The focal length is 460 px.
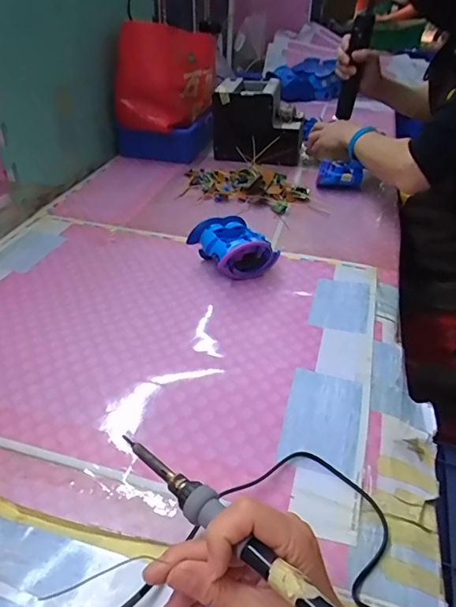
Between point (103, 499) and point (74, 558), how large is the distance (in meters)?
0.052

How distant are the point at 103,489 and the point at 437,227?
82.6 centimetres

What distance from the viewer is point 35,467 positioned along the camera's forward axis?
0.419 metres

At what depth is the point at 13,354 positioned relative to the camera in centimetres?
49.8

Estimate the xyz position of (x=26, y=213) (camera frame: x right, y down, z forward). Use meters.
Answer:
(-0.335, -0.150, 0.763)

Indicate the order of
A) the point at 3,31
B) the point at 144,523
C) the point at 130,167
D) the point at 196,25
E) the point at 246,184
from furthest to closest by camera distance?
the point at 196,25, the point at 130,167, the point at 246,184, the point at 3,31, the point at 144,523

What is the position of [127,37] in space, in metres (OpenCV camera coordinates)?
(-0.180, -0.477, 0.824)

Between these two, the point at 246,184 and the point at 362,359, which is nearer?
the point at 362,359

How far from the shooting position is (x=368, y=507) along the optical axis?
0.386m

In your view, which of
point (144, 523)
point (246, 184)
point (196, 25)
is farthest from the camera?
point (196, 25)

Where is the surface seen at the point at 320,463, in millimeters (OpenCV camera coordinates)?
(83, 143, 411)

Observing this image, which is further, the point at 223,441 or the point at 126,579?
the point at 223,441

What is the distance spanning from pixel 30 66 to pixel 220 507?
69.9 cm

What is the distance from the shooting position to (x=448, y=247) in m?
0.974

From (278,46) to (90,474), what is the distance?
1759 millimetres

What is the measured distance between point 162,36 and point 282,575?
0.862 m

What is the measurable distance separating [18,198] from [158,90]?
338 mm

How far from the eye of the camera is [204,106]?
986 mm

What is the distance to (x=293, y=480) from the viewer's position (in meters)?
0.404

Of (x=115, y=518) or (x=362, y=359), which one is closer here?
(x=115, y=518)

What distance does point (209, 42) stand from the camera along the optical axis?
90.2cm

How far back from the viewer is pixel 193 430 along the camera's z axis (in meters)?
0.434

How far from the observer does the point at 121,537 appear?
1.187 feet
